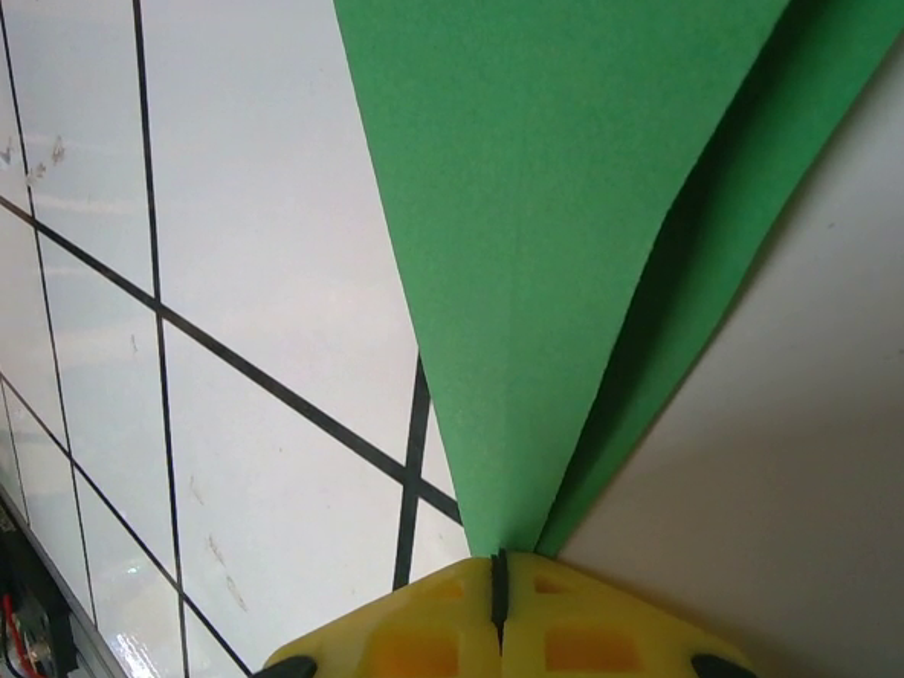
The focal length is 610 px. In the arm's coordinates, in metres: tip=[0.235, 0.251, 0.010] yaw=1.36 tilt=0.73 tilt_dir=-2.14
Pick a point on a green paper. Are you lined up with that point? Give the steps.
Green paper: at (829, 43)
Where the gripper would land if it went straight down: (513, 583)
Error right in the picture ≈ 0.039 m
Error up in the picture ≈ 0.070 m
Picture right, in the arm's axes = (cos(yaw), sin(yaw)) = (cos(1.36), sin(1.36)) = (0.209, 0.978)
Picture up, in the arm's axes = (-sin(yaw), cos(yaw)) = (-0.978, 0.209)
Move = error right * picture right + error up * picture up = 0.039 * (0.209, 0.978) + 0.070 * (-0.978, 0.209) = (-0.060, 0.053) m
Target = tip + move = (0.235, 0.251) + (-0.060, 0.053) = (0.175, 0.304) m
Length of the move = sqrt((-0.060)^2 + 0.053^2) = 0.080 m
Lined up (within 0.02 m)? 0.080 >= 0.02, so no
